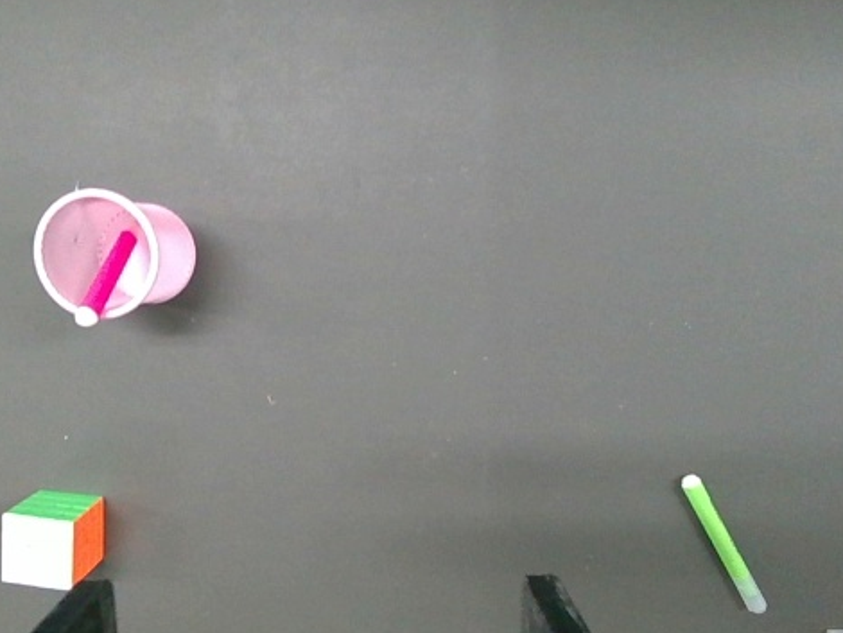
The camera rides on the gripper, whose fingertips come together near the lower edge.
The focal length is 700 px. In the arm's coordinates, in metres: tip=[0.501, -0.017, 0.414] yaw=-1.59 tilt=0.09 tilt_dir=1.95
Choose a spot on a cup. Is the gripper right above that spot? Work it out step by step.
Cup: pixel (83, 223)
Where the gripper would land: (395, 373)
Gap right in the picture ≈ -0.231 m
Gap up in the picture ≈ 0.125 m
Picture right, in the arm's axes = (cos(yaw), sin(yaw)) = (cos(-1.59), sin(-1.59)) = (-0.019, -1.000)
Picture up, in the arm's axes = (-sin(yaw), cos(yaw)) = (1.000, -0.019)
Move = gap right × picture right + gap up × picture up = -0.231 × (-0.019, -1.000) + 0.125 × (1.000, -0.019) = (0.129, 0.229) m
New position = tip + move = (0.501, -0.017) + (0.129, 0.229) = (0.630, 0.212) m
Length of the move = √(0.129² + 0.229²) = 0.263 m
Lined up (within 0.02 m)? 0.263 ≥ 0.02, so no
